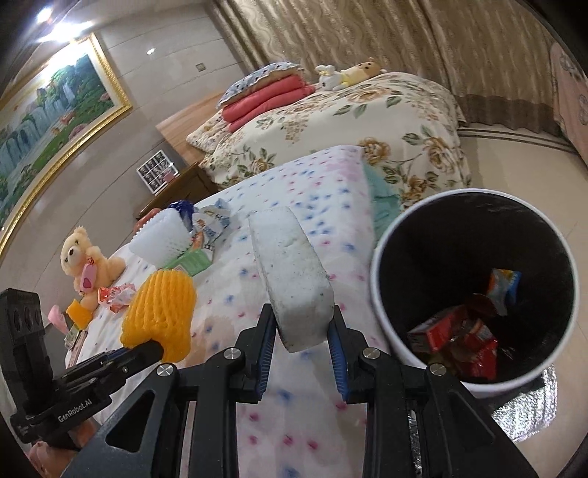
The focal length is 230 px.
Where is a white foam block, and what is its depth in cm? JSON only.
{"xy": [291, 272], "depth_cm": 10.0}
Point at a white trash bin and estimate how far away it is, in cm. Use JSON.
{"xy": [465, 263], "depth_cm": 22.5}
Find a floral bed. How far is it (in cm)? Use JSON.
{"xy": [349, 121], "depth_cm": 71.6}
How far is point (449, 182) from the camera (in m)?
0.593
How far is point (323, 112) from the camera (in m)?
0.780
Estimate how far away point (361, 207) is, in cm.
24.0
